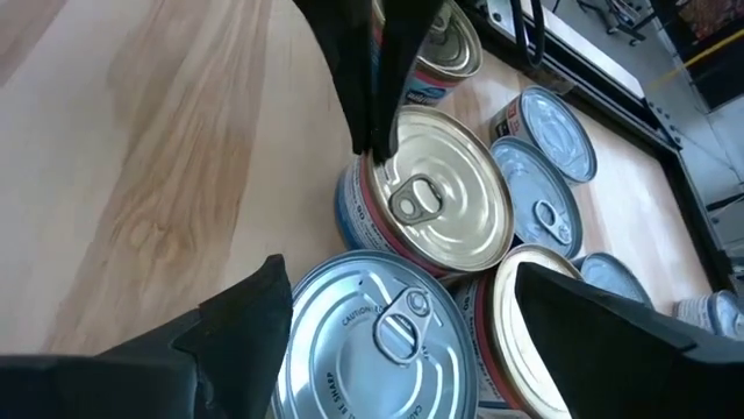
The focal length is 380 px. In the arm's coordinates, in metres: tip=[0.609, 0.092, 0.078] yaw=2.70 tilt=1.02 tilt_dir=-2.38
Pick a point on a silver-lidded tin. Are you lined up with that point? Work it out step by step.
Silver-lidded tin: pixel (390, 332)
Going straight down, the gripper lands at: (351, 313)
Offset right in the image ~ 0.016 m
Offset up in the image ~ -0.004 m
Image right, in the arm's axes = (cos(yaw), sin(yaw)) = (cos(2.70), sin(2.70)) = (-0.904, 0.427)
Image up, in the arm's axes = (-sin(yaw), cos(yaw)) = (-0.427, -0.904)
Move = offset right * image right + offset up * image up = 0.016 * (-0.904, 0.427) + (-0.004) * (-0.427, -0.904) = (-0.013, 0.010) m
Goal = tip + move = (0.609, 0.092) + (-0.013, 0.010) = (0.596, 0.102) m
Length of the move = sqrt((-0.013)**2 + 0.010**2) = 0.016 m
Lined up (within 0.02 m)? 0.016 < 0.02, so yes
